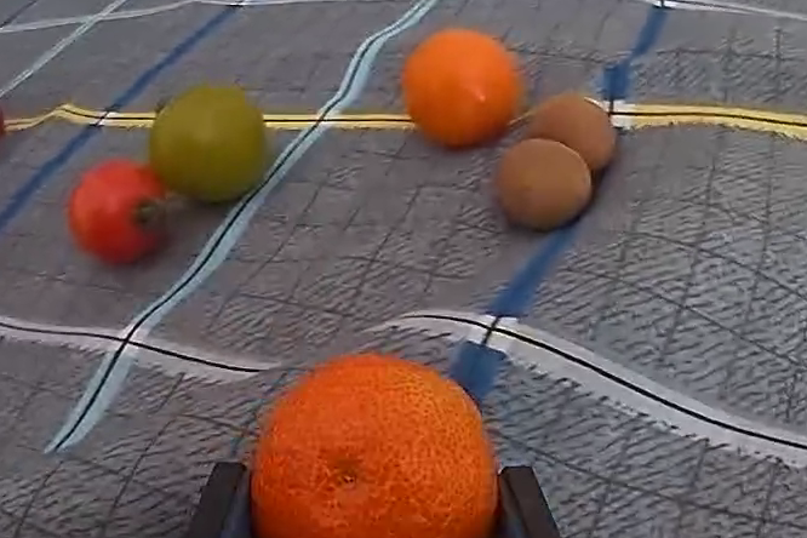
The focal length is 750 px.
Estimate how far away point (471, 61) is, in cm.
21.1
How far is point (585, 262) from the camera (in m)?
0.164
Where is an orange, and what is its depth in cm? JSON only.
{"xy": [376, 487], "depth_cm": 10.2}
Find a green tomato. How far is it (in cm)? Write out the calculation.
Pixel: (207, 137)
Edge pixels: (149, 143), (265, 143)
Size in the image = 265 − 149 = 116 px
True size ≈ 3.6 cm
Distance from the camera = focal length × true size / size in the image = 750 × 3.6 / 116 = 23.3 cm
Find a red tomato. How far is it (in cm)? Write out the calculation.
Pixel: (120, 198)
Edge pixels: (113, 262), (119, 159)
Size in the image = √((119 − 113)² + (262 − 159)²) = 103 px
True size ≈ 3.1 cm
Distance from the camera = focal length × true size / size in the image = 750 × 3.1 / 103 = 22.6 cm
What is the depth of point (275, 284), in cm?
20.1
